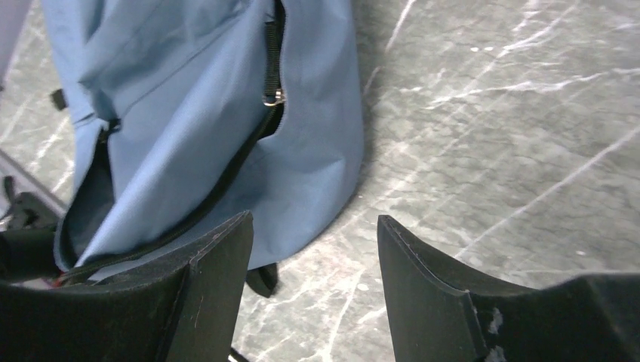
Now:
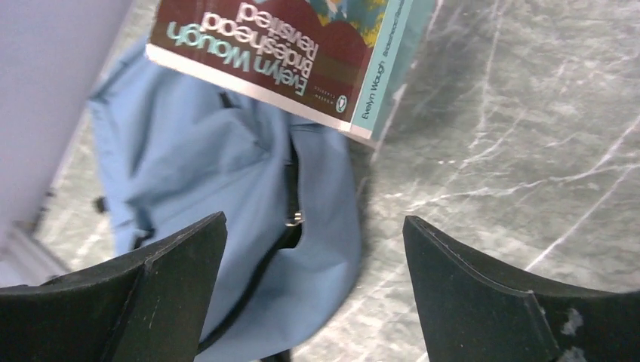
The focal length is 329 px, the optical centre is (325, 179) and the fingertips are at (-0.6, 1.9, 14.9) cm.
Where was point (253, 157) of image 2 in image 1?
[223, 8]
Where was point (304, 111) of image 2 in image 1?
out of view
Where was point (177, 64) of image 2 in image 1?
out of view
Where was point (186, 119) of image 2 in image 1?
out of view
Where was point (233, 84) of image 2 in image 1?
out of view
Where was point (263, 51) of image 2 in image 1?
out of view
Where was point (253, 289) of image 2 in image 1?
[228, 184]
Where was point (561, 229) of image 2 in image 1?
[617, 133]
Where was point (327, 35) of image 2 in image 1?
out of view
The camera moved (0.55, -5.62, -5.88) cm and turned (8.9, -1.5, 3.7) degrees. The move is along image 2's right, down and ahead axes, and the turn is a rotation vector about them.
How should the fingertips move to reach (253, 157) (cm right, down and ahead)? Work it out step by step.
Same point in image 1: (223, 8)
Lens distortion: small
With the camera's turn undone = (223, 8) rotated by (-8.9, 1.5, -3.7) degrees = (230, 76)
Disparity in y = 76 − 157 = -81 px
Pixels from centre = 76 − 179 = -103 px
Depth = (focal length × move down − pixels from centre × move ahead) / disparity = (329 × (-5.62) − (-103) × (-5.88)) / (-81) = (-1848.98 − 605.64) / (-81) = -2454.62 / (-81) = 30.3 cm
Right of the camera ≈ -6.8 cm
Down from the camera ≈ -2.0 cm
From the fingertips = (right, down, depth) − fingertips = (-6.8, -2.0, 30.3) − (-0.6, 1.9, 14.9) = (-6.2, -3.9, 15.4) cm
Between the fingers? no
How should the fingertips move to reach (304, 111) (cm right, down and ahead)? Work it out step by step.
Same point in image 1: out of view, so can't triangulate
Depth ≈ 17.4 cm
Right of the camera = (x − centre x) × depth / focal length = (304 − 325) × 17.4 / 329 = -1.1 cm
Down from the camera = (y − centre y) × depth / focal length = (111 − 179) × 17.4 / 329 = -3.6 cm
From the fingertips = (right, down, depth) − fingertips = (-1.1, -3.6, 17.4) − (-0.6, 1.9, 14.9) = (-0.5, -5.5, 2.5) cm
Between the fingers? no
